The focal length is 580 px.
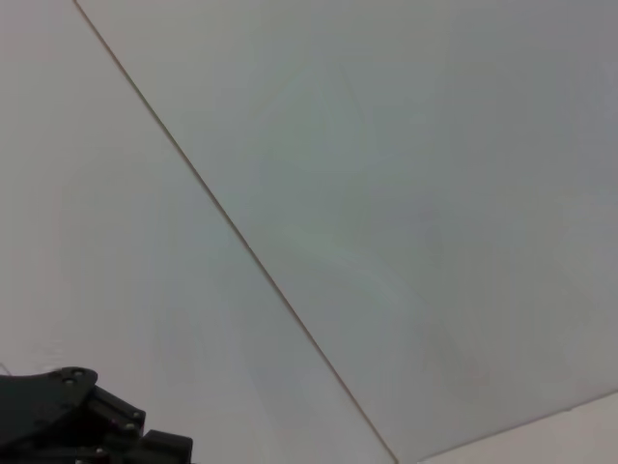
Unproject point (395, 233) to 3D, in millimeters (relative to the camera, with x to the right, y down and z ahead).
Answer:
(60, 0, 435)

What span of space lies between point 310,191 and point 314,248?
0.046 meters

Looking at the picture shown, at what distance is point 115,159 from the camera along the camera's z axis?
493 millimetres

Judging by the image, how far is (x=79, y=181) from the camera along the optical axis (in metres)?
0.509

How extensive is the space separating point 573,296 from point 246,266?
0.810 feet

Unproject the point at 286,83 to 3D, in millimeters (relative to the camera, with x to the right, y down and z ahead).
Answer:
(-21, -111, 431)

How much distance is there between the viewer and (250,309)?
1.616 feet

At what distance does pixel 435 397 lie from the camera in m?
0.462

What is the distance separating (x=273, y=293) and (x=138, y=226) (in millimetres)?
132

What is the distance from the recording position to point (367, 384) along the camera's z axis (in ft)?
1.565

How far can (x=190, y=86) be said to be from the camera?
45.5 cm

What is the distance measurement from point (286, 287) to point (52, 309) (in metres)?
0.241

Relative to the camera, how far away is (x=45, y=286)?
0.553 meters

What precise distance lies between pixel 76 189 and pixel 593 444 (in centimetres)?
45.6

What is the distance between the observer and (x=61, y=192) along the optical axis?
0.518 m

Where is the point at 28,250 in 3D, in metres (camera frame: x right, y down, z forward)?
(-0.266, 0.016, 0.548)

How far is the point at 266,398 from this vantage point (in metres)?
0.512

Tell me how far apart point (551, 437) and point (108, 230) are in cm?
39.4
